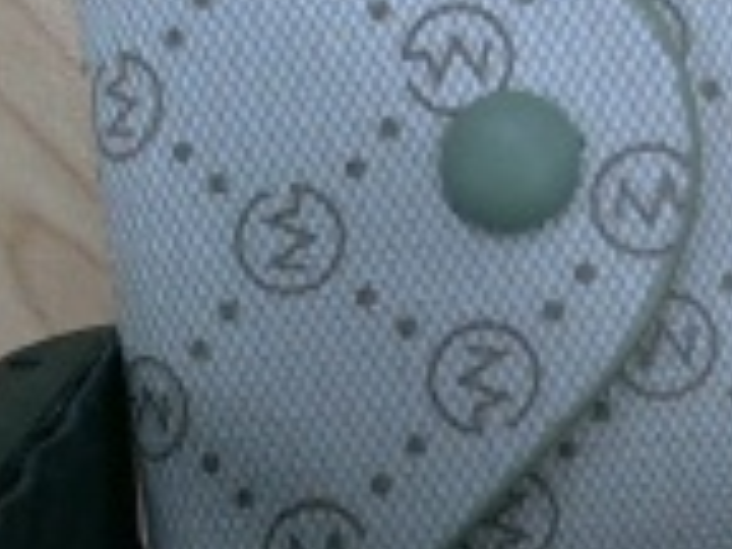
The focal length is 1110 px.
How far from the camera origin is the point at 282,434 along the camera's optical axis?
0.248 feet

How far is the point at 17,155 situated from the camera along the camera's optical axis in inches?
4.39

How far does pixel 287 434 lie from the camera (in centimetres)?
7.5

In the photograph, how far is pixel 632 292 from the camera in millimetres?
83

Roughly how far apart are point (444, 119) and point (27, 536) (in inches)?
1.54

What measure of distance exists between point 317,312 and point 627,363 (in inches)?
1.07

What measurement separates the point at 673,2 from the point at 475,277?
24 mm

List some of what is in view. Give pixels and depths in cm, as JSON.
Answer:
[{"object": "grey pouch", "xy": [480, 200], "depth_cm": 8.0}]

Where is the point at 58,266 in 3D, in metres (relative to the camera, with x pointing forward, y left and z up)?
(0.111, 0.030, 0.001)

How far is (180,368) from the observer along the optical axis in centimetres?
7.7

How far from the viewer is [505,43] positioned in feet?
0.242

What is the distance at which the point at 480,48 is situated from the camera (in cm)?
7.3

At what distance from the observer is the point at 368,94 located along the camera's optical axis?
7.4cm

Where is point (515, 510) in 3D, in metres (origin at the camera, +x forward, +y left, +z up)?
(0.087, -0.012, -0.019)
